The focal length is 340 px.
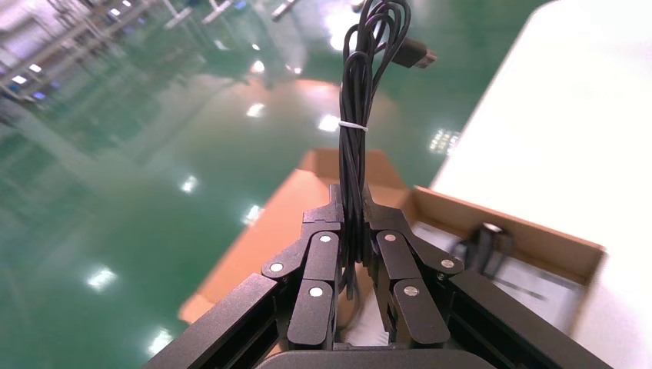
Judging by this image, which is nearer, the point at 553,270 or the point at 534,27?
the point at 553,270

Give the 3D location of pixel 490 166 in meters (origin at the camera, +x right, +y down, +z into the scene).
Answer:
(0.204, -0.028, 0.417)

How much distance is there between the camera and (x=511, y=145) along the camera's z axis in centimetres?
42.3

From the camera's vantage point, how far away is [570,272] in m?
0.31

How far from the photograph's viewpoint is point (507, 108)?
464 mm

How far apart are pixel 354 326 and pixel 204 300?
0.702 ft

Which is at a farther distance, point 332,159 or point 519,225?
point 332,159

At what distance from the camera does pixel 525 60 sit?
0.51 metres

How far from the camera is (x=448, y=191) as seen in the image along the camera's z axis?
0.42 meters

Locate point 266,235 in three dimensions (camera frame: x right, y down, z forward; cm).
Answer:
(-8.1, 6.3, 45.0)

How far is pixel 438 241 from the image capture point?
0.38m

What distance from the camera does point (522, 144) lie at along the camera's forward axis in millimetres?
419

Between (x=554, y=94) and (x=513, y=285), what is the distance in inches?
11.15

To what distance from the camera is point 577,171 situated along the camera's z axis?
370mm

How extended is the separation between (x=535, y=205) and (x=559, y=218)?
2.6 cm

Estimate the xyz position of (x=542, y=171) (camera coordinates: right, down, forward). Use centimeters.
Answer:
(25.0, -2.0, 38.6)

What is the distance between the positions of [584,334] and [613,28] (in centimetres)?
45.0

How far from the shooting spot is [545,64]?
486 mm

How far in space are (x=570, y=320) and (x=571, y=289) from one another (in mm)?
28

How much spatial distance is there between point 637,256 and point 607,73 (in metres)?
0.27
